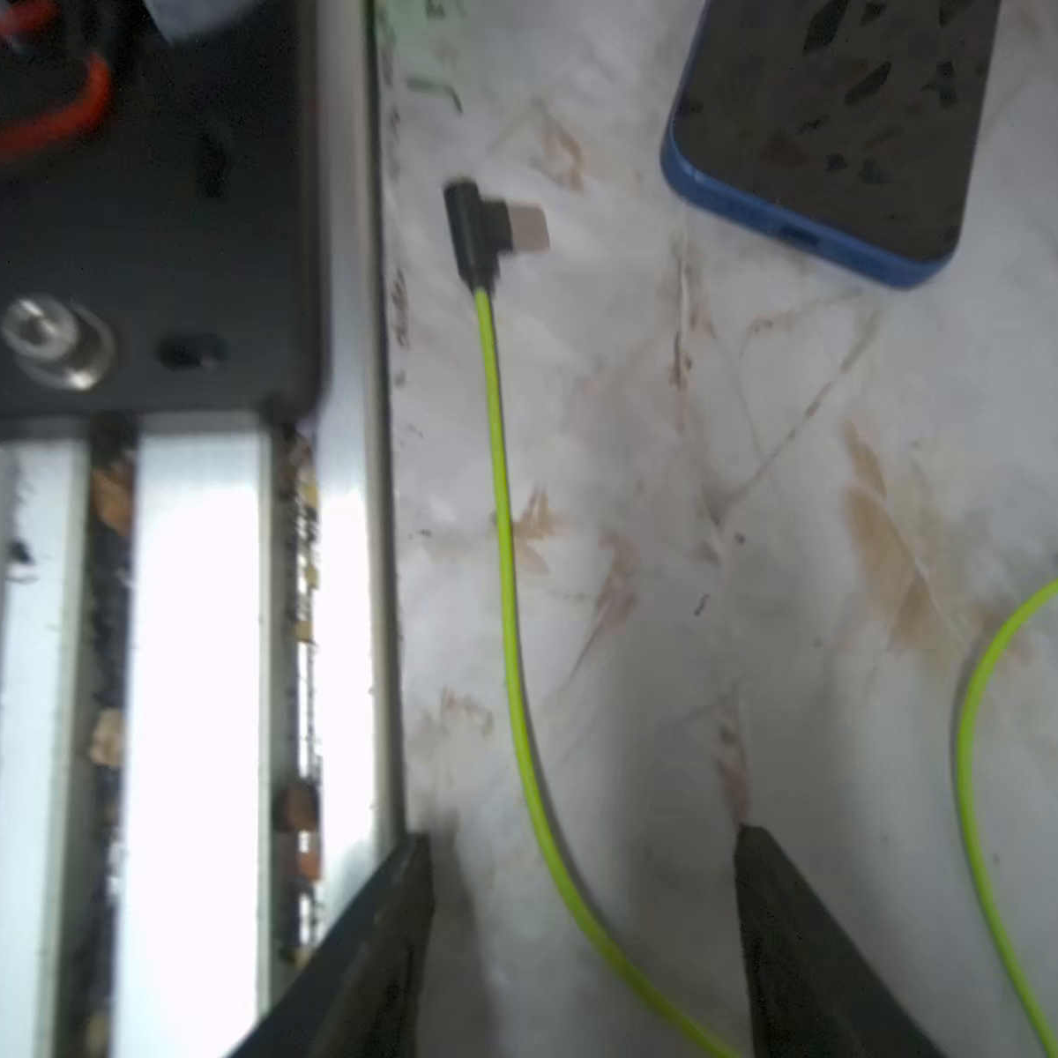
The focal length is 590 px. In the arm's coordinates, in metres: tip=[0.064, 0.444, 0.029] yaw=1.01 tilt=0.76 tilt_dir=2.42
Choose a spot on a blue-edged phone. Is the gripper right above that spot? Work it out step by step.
Blue-edged phone: pixel (823, 126)
Spot straight below the gripper: (581, 851)
Gap right in the picture: about 0.052 m
Gap up in the picture: about 0.143 m
Picture right, in the arm's axes = (cos(yaw), sin(yaw)) = (cos(1.01), sin(1.01)) = (0.532, 0.847)
Picture up, in the arm's axes = (-sin(yaw), cos(yaw)) = (-0.847, 0.532)
Move = gap right * picture right + gap up * picture up = 0.052 * (0.532, 0.847) + 0.143 * (-0.847, 0.532) = (-0.093, 0.120) m
Target = tip + move = (0.064, 0.444) + (-0.093, 0.120) = (-0.029, 0.564) m
Distance to move = sqrt((-0.093)^2 + 0.120^2) = 0.152 m
Lined up (within 0.02 m)? 0.152 >= 0.02, so no
